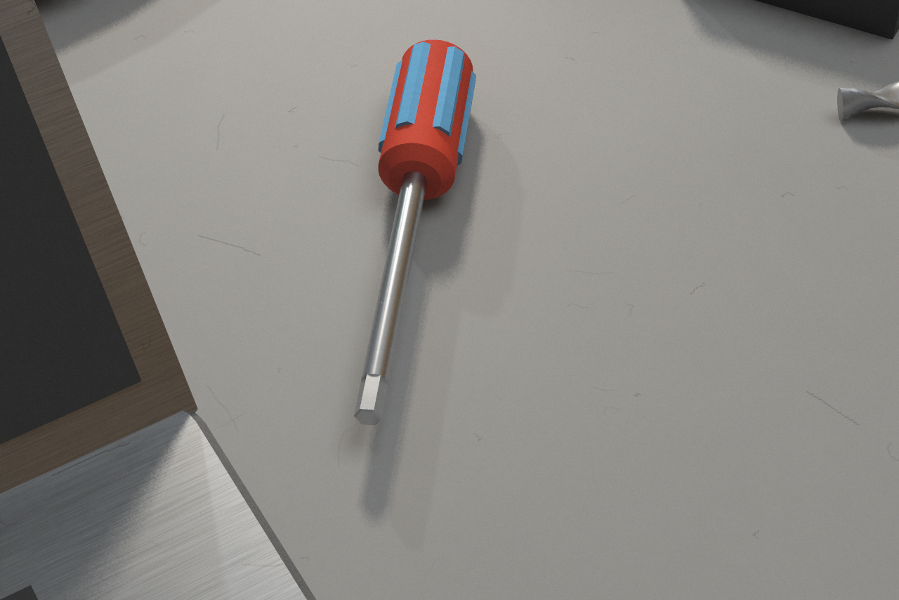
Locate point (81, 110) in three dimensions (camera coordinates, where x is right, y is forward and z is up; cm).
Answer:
(-10.0, 43.7, 5.1)

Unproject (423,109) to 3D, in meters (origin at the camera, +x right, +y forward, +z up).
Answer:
(-0.006, 0.401, 0.047)

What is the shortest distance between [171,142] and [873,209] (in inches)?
7.14

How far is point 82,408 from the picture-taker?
13.39 inches

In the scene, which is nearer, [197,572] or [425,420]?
[197,572]

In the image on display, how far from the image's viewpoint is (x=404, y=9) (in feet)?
1.515

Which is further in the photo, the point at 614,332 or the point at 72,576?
the point at 614,332

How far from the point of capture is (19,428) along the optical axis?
33.5cm

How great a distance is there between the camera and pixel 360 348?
14.77 inches

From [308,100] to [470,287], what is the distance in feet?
0.272

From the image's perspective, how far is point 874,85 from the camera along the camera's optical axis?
43.2 cm

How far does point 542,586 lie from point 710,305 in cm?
8.7

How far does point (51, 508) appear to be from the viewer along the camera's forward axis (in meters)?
0.333

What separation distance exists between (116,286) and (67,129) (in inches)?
1.35

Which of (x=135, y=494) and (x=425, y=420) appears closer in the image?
(x=135, y=494)

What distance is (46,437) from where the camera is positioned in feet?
1.108

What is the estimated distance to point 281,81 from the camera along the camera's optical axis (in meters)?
0.442
